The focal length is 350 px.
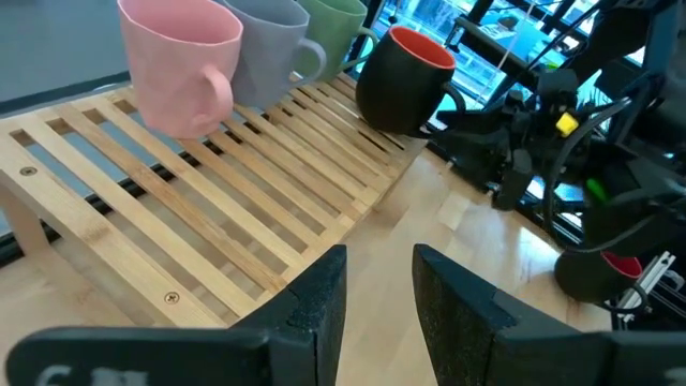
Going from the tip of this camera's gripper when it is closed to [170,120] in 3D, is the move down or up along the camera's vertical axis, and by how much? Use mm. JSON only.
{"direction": "up", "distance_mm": 84}

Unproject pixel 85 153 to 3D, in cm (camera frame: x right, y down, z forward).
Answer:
(-21.4, -3.5, 28.1)

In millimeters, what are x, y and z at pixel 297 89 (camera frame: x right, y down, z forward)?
(-62, -136, 441)

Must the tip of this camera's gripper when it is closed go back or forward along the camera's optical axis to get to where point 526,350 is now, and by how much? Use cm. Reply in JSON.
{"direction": "back", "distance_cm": 6.0}

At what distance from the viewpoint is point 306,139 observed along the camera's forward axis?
38.2 centimetres

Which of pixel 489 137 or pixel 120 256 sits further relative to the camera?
pixel 489 137

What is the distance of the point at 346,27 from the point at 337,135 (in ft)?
0.440

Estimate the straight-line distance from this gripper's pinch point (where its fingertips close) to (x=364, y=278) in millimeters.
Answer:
401

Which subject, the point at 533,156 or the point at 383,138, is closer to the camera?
the point at 533,156

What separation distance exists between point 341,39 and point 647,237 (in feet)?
1.240

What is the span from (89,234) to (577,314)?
2.376 ft

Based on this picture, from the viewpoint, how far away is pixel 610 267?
22.11 inches

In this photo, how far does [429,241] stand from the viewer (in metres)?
0.595

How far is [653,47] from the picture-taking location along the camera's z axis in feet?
1.201

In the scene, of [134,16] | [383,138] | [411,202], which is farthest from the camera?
[411,202]

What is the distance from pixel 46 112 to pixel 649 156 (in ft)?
1.745

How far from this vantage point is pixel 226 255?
25.8cm

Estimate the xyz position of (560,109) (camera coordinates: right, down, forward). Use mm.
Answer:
(205, -83, 330)

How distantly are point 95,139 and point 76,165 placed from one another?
31 mm

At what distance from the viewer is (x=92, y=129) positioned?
0.286m

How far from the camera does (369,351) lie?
42.8 cm

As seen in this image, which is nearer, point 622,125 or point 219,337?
point 219,337

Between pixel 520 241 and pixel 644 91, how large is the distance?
421 mm

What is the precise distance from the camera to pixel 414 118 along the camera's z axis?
41.3 cm

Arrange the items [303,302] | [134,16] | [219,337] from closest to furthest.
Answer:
1. [219,337]
2. [303,302]
3. [134,16]

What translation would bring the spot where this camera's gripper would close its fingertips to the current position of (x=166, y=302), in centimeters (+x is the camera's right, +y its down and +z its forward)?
(-12.5, 4.9, 11.2)

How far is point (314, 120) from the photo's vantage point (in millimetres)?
411
